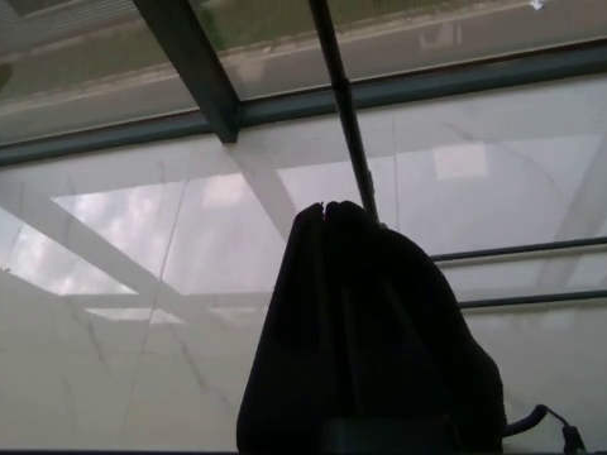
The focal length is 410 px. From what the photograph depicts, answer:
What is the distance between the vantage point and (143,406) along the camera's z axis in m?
1.195

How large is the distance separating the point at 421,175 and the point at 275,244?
0.529 meters

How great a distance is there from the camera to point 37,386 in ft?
4.319

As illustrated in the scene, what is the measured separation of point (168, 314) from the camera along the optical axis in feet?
4.363

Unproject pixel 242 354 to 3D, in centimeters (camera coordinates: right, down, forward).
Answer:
(-18.1, 37.5, 120.7)

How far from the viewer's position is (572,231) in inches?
45.20

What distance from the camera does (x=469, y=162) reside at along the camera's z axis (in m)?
1.334

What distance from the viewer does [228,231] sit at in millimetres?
1432

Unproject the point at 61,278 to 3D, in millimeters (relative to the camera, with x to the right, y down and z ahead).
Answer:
(-917, 194, 1519)

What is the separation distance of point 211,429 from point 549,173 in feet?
3.999

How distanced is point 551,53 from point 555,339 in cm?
93.2

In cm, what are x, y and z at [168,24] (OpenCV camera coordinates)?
(-40.7, -61.3, 122.8)

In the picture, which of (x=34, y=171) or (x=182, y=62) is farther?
(x=34, y=171)

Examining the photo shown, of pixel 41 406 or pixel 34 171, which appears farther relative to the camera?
pixel 34 171

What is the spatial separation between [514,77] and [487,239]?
598mm

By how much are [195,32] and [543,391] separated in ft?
4.706

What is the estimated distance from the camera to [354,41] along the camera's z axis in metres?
1.406

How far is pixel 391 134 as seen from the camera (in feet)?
4.815

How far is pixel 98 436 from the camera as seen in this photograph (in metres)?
1.182

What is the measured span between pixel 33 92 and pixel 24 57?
7.33 inches
